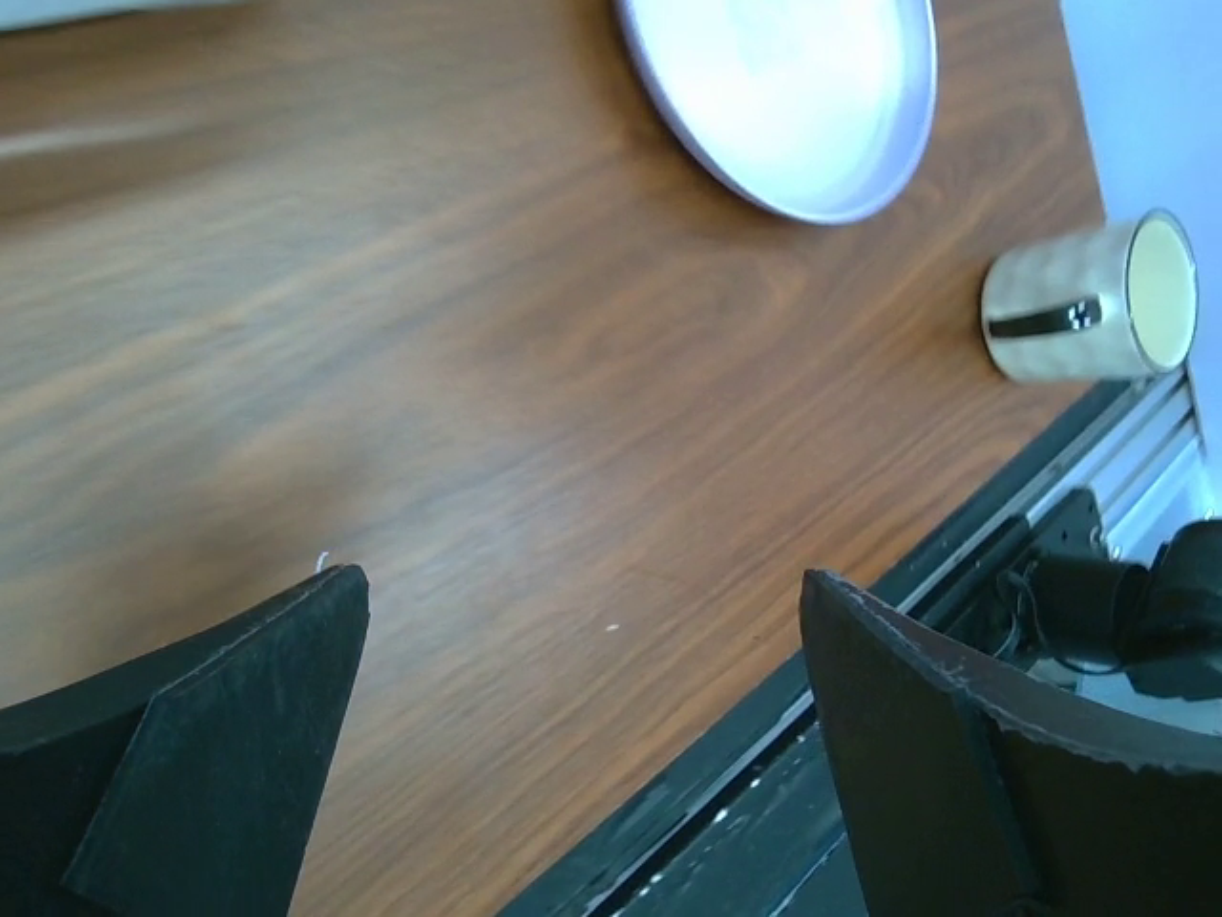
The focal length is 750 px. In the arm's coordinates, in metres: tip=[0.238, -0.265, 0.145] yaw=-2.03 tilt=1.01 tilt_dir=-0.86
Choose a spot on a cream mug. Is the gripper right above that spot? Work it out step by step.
Cream mug: pixel (1089, 295)
Where the gripper would land: (395, 550)
Offset right in the picture ≈ 0.349 m
Offset up in the picture ≈ 0.129 m
Picture right, in the arm's axes = (cos(yaw), sin(yaw)) = (cos(-2.03), sin(-2.03)) = (-0.443, -0.896)
Picture up, in the arm's axes = (-sin(yaw), cos(yaw)) = (0.896, -0.443)
Move = offset right × picture right + offset up × picture up = 0.349 × (-0.443, -0.896) + 0.129 × (0.896, -0.443) = (-0.039, -0.370) m
Target = tip + move = (0.238, -0.265) + (-0.039, -0.370) = (0.199, -0.635) m
Distance to move = √((-0.039)² + (-0.370)²) = 0.372 m
Lined up (within 0.02 m)? 0.372 ≥ 0.02, so no
